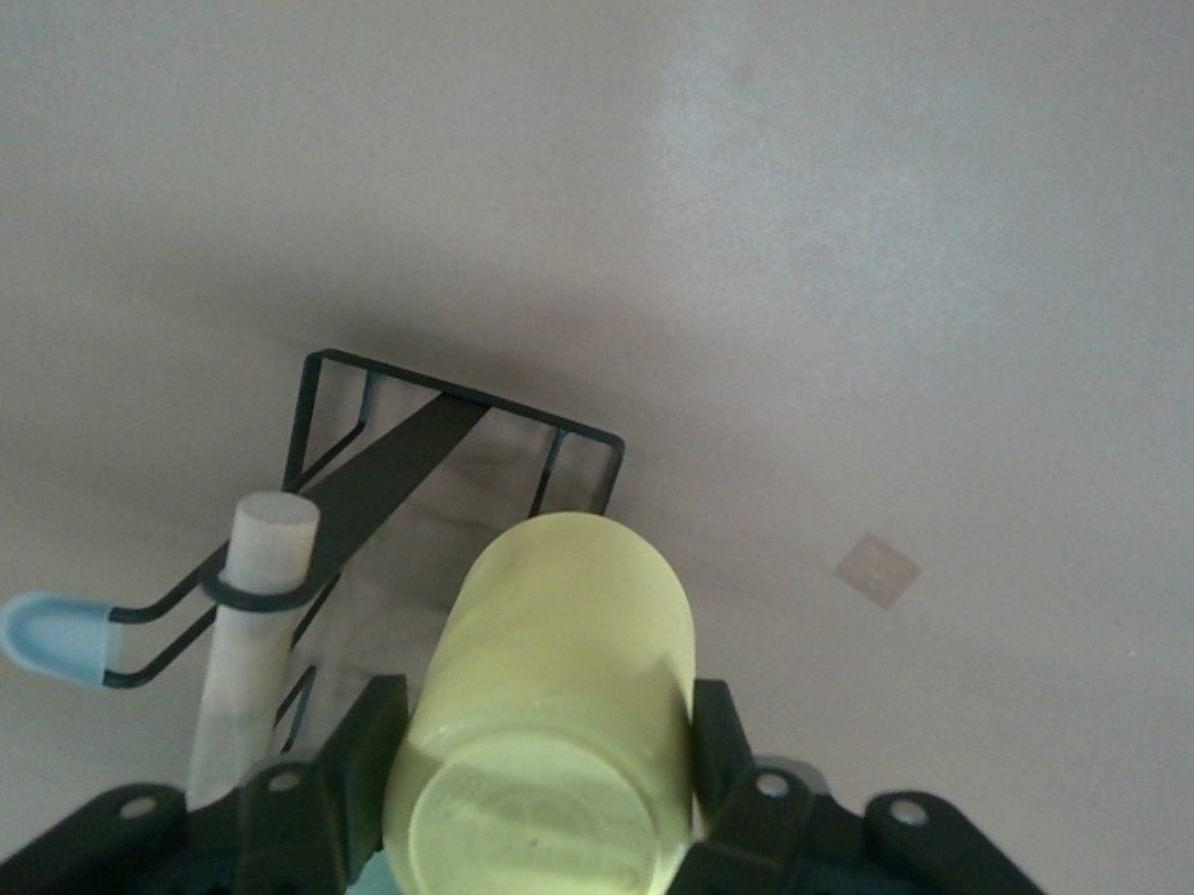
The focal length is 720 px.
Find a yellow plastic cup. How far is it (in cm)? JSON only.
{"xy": [541, 778], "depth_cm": 11.7}
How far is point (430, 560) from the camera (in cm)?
31.3
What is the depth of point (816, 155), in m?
0.262
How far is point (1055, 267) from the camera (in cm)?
26.7
